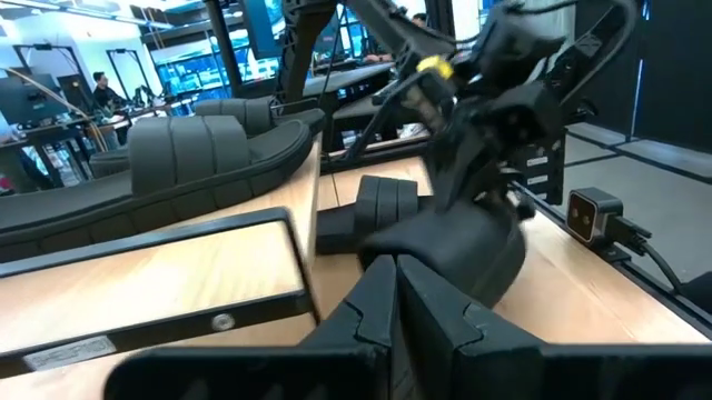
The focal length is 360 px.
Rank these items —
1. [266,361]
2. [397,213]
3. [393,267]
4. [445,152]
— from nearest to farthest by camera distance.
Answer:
[266,361] < [393,267] < [445,152] < [397,213]

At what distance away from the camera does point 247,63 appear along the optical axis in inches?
48.10

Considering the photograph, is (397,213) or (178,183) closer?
(178,183)

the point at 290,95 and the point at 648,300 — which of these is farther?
the point at 290,95

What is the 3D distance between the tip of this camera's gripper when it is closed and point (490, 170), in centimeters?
25.8

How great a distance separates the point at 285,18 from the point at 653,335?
0.601 meters

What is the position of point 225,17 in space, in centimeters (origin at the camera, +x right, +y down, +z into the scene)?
(-44.8, -62.7, 119.8)

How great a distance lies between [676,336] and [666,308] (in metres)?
0.031

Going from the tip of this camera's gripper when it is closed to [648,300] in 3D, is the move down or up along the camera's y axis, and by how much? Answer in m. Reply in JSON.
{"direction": "down", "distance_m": 0.061}

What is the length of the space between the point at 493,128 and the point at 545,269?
0.488ft

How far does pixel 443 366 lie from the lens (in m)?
0.064

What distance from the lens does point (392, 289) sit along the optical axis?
0.080 m

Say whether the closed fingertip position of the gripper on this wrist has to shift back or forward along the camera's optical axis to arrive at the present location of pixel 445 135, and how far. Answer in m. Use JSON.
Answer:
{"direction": "forward", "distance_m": 0.225}

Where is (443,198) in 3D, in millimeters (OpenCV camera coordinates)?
(73, -5, 311)

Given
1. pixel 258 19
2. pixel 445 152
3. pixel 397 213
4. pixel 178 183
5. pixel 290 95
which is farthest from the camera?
pixel 258 19

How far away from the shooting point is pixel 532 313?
0.306m

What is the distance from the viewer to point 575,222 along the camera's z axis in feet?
1.238

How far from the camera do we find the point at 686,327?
0.266m

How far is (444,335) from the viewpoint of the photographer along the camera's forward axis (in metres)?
0.062

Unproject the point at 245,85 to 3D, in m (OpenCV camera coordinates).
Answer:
(-0.396, -0.414, 1.249)

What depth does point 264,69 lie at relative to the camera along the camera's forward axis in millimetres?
1206

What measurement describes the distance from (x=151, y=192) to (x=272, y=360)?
0.238 m

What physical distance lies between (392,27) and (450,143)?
0.690 ft

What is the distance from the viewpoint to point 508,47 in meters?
0.345

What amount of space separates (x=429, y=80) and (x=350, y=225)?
21.2 cm

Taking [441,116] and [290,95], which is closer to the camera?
[441,116]

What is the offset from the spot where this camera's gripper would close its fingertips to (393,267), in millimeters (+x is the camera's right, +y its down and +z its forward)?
(-1, -3, -15)
